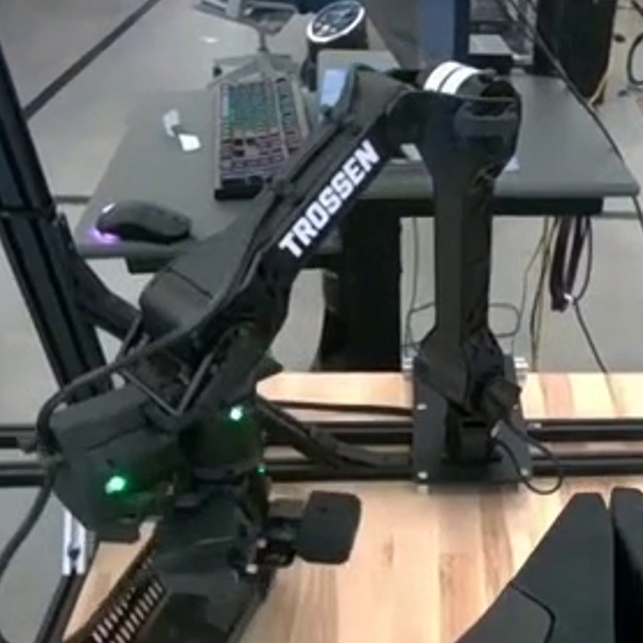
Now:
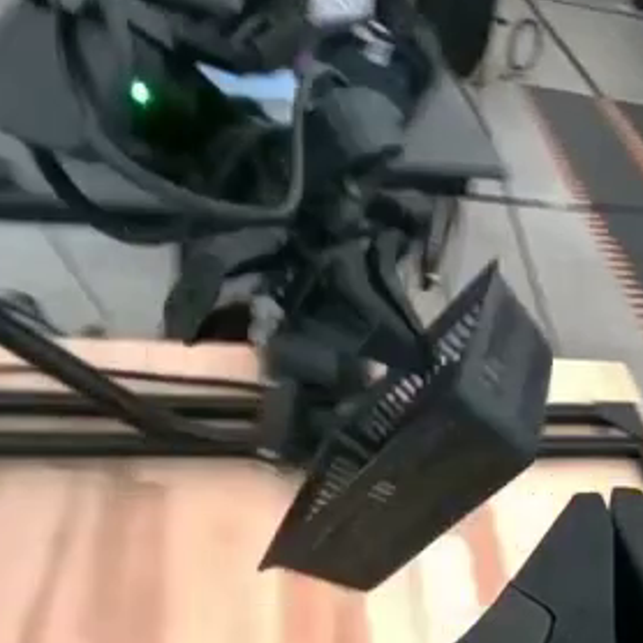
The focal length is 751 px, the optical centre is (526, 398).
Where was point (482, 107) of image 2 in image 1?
[607, 125]
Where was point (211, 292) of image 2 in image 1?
moved
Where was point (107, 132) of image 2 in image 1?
moved
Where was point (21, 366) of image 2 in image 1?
hidden
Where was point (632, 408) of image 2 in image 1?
out of view
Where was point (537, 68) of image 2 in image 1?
out of view
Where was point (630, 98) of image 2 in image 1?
out of view
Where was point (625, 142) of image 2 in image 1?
out of view
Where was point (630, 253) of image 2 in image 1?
out of view
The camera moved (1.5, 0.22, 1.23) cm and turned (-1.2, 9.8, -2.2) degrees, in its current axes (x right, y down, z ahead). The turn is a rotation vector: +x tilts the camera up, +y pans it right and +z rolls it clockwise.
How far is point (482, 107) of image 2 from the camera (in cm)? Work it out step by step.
Same point in image 1: (607, 125)
Lens distortion: small
Without the rotation = (607, 125) rotated by (1.2, -9.8, 2.2) degrees = (489, 109)
Disparity in x = 489 − 482 = 7 px, too small to triangulate
Depth by eye ≈ 411.0 cm
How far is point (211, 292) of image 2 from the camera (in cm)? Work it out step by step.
Same point in image 1: it moved, so can't triangulate
Depth by eye ≈ 33.4 cm
